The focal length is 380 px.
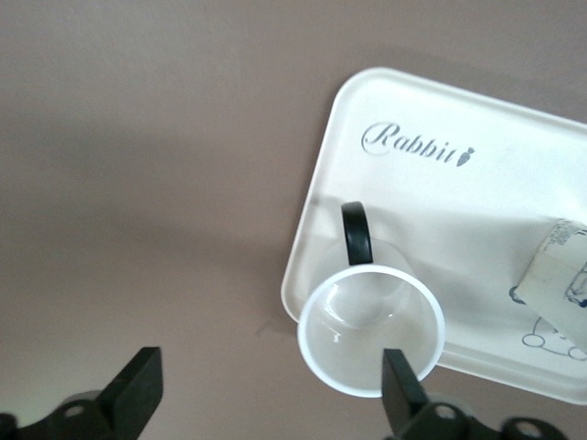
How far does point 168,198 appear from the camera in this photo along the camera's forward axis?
1.071 ft

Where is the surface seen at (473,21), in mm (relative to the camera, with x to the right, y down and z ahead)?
(131, -144, 275)

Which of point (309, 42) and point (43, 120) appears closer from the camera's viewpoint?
point (309, 42)

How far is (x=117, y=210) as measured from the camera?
0.333 meters

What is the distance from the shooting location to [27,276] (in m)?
0.356

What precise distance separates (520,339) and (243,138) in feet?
0.954

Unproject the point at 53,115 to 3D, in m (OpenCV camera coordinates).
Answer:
(-0.202, -0.088, 0.319)

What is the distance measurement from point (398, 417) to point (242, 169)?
23.2cm

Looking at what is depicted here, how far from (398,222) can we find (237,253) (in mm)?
139

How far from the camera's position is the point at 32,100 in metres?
0.318

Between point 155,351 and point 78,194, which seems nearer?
point 155,351

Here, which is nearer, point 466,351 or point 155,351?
point 155,351

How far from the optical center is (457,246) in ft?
1.016

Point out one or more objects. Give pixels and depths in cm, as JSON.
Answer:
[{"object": "cup", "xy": [371, 331], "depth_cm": 32.9}]

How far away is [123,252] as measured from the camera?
0.342 m

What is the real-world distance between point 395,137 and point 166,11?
0.201 meters

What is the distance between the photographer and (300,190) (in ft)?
1.032

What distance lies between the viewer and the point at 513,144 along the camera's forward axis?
0.945 ft
